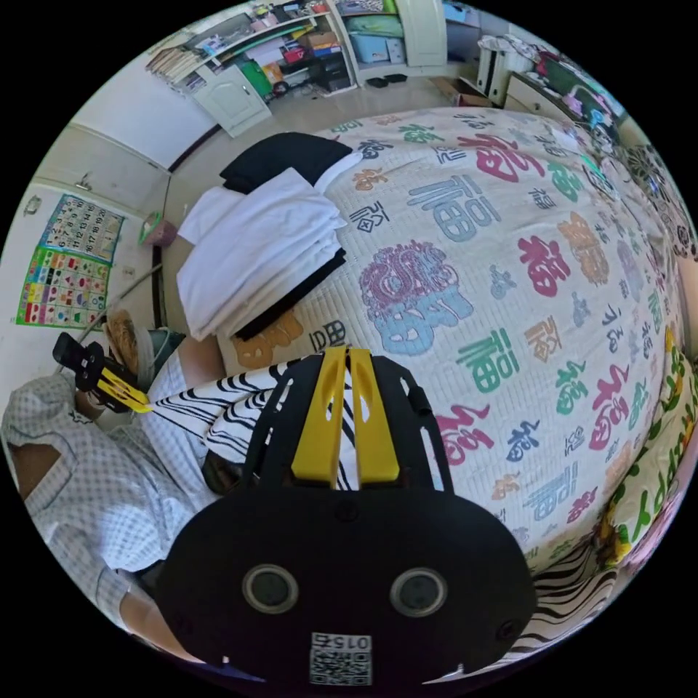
Prompt: How far does the point at (x=442, y=349) lie from the point of view of this shot? Measure in inches.
Response: 13in

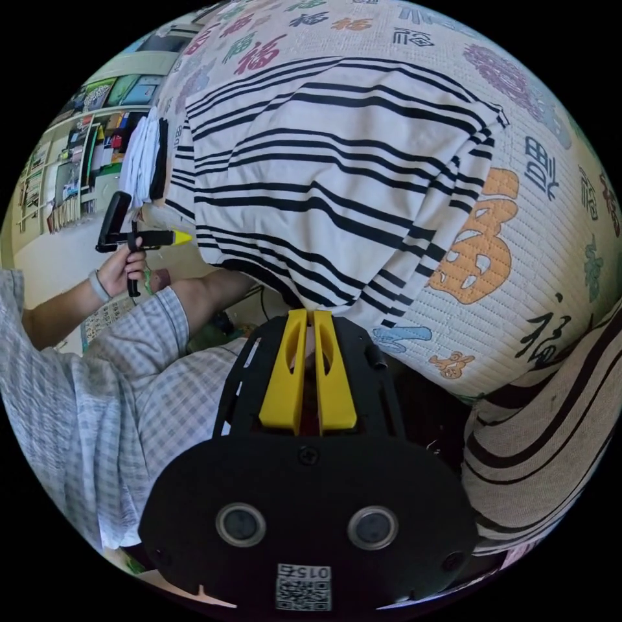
Prompt: How far does the point at (x=351, y=239) lie from the point of view of this shot? Measure in inches.
Response: 8in

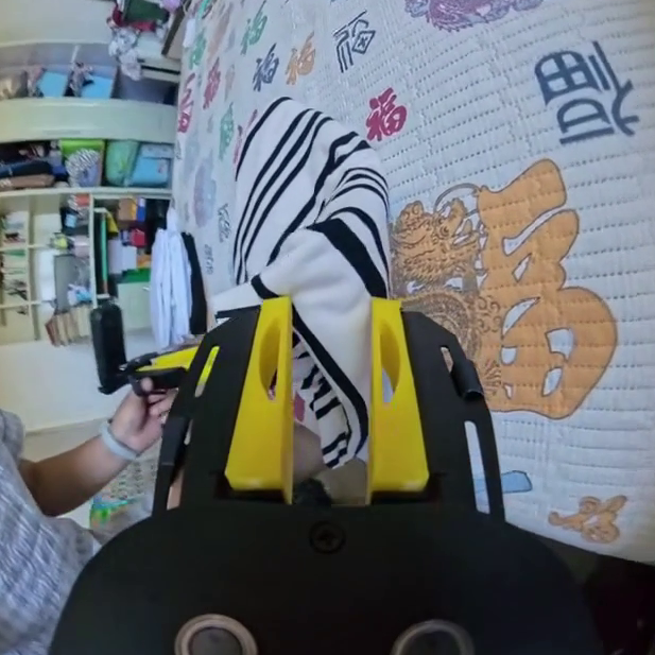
Prompt: How far does the point at (x=216, y=445) lie from the point of view of this shot? Measure in inches.
Response: 3in

